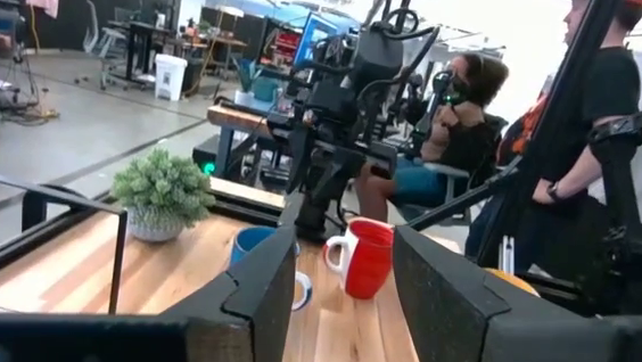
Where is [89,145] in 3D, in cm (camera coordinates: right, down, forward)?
(-202.9, -31.4, 317.0)

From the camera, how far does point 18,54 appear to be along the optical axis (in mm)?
4035

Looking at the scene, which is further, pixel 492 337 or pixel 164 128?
pixel 164 128

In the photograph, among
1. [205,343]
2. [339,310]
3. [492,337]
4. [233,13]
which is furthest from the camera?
[233,13]

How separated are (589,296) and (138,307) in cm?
84.5

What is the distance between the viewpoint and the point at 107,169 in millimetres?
2851

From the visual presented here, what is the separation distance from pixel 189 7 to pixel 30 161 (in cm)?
323.1

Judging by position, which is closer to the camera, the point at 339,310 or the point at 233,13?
the point at 339,310

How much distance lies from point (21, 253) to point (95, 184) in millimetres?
2382

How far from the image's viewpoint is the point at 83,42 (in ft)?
15.984

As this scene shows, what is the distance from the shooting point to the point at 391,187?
6.928 ft

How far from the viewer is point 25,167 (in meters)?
2.491

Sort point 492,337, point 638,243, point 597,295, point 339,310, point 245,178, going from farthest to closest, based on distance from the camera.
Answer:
point 245,178 → point 597,295 → point 638,243 → point 339,310 → point 492,337

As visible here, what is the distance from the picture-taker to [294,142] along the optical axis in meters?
0.488

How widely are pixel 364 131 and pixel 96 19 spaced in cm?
584.9

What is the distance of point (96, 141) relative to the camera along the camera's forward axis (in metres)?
3.271

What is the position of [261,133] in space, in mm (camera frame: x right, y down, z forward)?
(-291, -229, 1784)

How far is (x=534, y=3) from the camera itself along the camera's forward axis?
4.082 metres

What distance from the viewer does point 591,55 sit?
0.600 m

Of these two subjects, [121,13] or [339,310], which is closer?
[339,310]

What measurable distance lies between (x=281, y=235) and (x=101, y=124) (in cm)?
433.0

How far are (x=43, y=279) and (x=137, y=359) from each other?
0.544 metres

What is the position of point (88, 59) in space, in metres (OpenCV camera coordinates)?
(-3.370, -1.753, 5.220)
